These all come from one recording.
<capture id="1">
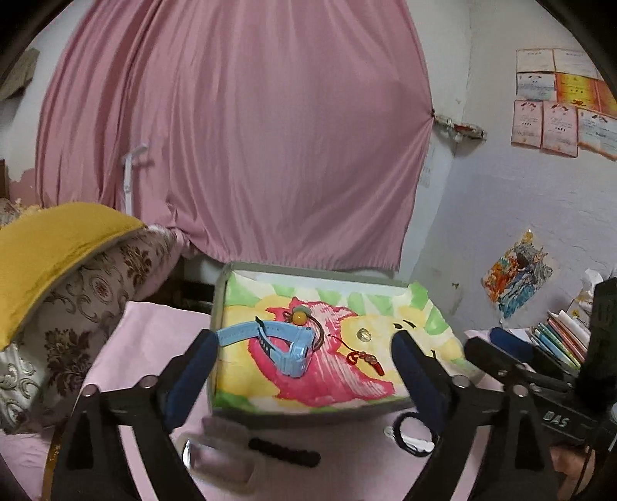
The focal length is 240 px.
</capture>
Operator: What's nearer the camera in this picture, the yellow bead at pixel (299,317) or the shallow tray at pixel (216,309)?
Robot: The shallow tray
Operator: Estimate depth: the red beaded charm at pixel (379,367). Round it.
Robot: 10 inches
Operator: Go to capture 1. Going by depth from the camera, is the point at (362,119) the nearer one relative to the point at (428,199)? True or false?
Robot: True
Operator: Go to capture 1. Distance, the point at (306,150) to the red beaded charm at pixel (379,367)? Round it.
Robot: 40 inches
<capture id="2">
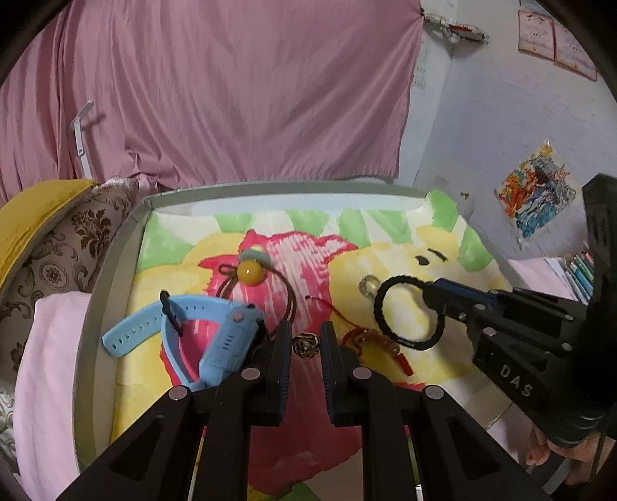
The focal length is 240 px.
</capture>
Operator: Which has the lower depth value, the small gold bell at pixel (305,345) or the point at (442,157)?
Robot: The small gold bell at pixel (305,345)
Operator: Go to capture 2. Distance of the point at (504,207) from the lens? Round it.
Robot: 27 inches
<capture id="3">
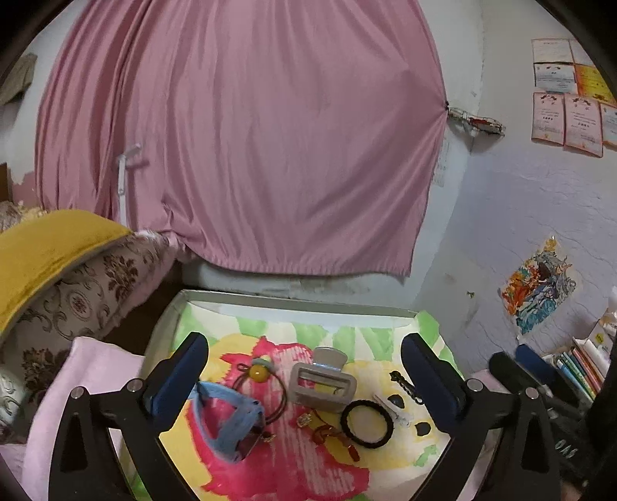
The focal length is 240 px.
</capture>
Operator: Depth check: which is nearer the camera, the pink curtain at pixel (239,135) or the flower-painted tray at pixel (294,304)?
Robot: The flower-painted tray
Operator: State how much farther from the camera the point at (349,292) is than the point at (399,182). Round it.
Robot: 12 inches
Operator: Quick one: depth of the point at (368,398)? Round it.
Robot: 9 inches
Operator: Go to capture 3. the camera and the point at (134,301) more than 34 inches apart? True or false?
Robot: False
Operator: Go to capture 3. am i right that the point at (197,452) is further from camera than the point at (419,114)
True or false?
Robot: False
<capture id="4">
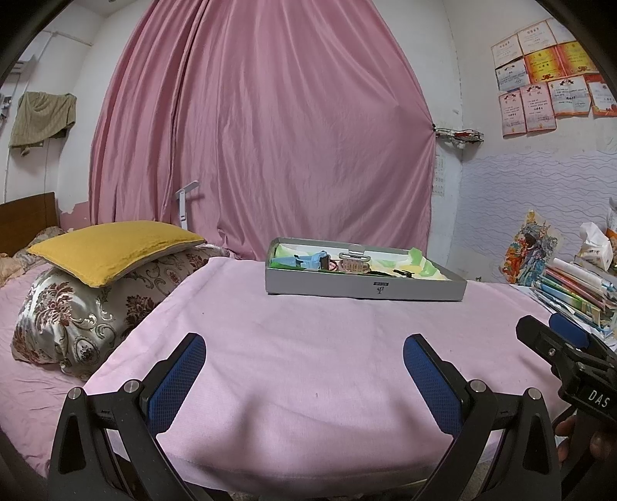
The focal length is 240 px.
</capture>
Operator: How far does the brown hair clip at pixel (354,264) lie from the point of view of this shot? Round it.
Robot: 18 inches
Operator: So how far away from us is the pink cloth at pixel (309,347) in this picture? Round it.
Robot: 9 inches
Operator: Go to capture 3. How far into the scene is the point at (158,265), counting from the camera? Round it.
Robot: 30 inches
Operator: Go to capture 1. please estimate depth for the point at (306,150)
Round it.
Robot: 40 inches
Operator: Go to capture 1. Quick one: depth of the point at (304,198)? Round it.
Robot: 45 inches
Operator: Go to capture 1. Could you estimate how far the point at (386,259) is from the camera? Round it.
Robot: 53 inches
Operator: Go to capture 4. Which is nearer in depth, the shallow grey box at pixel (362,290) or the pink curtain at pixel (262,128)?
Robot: The shallow grey box
